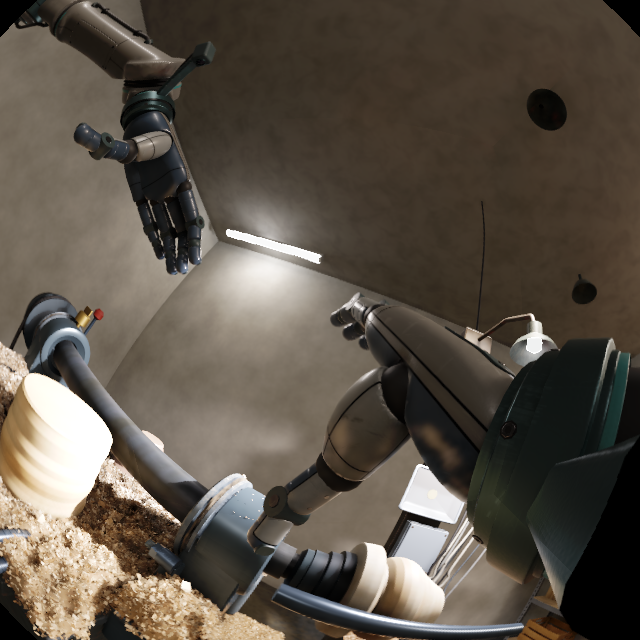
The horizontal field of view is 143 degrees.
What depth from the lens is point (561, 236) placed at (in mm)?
1028

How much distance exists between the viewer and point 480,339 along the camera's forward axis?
0.646 meters

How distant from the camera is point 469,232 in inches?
56.35

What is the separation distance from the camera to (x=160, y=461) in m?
0.215

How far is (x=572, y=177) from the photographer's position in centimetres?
73.7

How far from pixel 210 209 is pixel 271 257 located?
90.8 centimetres

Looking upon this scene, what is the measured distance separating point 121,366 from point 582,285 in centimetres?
407.7

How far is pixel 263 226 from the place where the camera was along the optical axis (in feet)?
7.832

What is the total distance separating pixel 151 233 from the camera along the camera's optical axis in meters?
0.233

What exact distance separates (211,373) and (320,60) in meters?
2.433

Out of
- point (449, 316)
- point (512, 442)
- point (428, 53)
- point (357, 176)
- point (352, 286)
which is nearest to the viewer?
point (512, 442)

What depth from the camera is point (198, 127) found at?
1.600 m

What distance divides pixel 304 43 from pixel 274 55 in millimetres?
220

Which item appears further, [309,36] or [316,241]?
[316,241]

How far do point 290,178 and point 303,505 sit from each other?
2.052 metres

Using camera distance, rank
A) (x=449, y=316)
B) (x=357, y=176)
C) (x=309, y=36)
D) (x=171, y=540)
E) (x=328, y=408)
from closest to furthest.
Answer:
1. (x=171, y=540)
2. (x=309, y=36)
3. (x=357, y=176)
4. (x=328, y=408)
5. (x=449, y=316)

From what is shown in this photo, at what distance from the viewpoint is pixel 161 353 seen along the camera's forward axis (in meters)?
2.197

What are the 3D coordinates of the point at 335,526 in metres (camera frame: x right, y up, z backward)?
(0.110, -1.465, -1.413)

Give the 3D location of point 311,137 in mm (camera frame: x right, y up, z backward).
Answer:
(-56, 1199, -1396)

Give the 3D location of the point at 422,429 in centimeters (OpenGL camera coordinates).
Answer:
(2.8, -3.0, -6.2)

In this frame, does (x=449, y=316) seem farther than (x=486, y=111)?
Yes

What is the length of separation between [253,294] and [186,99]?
1986mm

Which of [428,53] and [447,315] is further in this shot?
[447,315]
